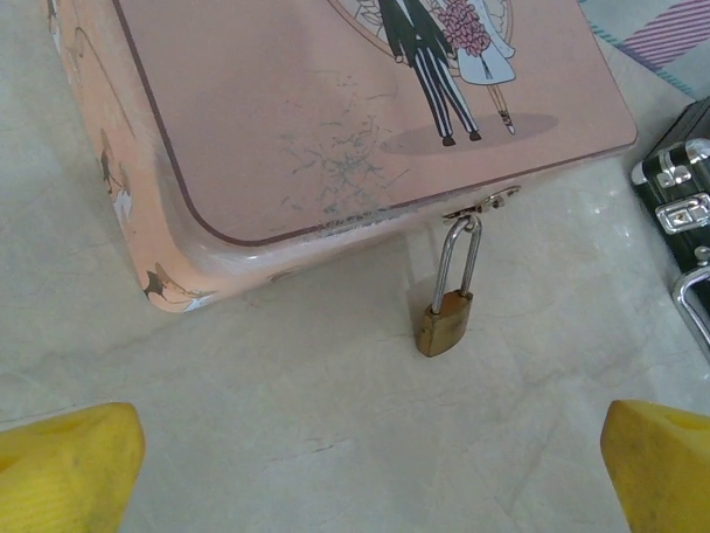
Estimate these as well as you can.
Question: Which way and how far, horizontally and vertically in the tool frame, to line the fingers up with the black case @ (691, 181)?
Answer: Right 0.262 m / down 0.036 m.

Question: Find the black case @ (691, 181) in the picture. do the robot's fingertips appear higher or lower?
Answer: Lower.

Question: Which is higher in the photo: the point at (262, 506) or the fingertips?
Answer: The fingertips.

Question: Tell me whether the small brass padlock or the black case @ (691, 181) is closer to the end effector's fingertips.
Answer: The small brass padlock.

